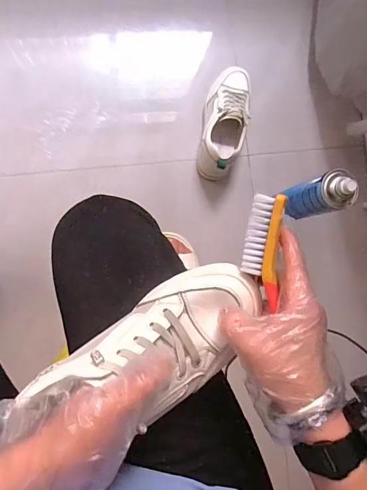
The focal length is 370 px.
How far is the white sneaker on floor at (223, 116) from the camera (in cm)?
73.2
